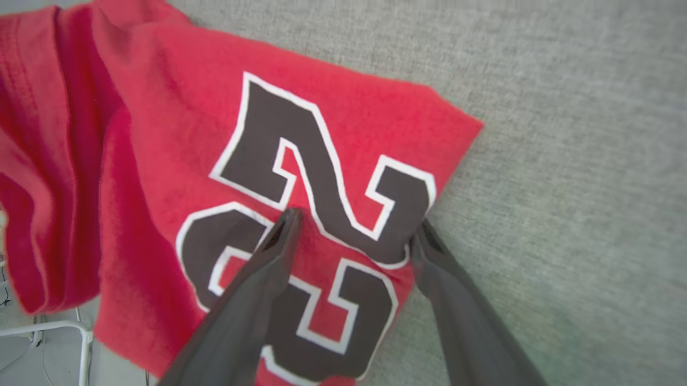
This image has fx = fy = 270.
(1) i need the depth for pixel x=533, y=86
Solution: It's roughly 3.0 inches from the lens.
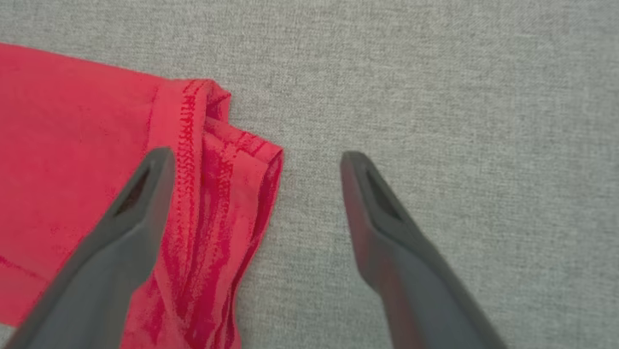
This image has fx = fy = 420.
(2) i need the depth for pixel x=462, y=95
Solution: It's roughly 7.1 inches from the lens.
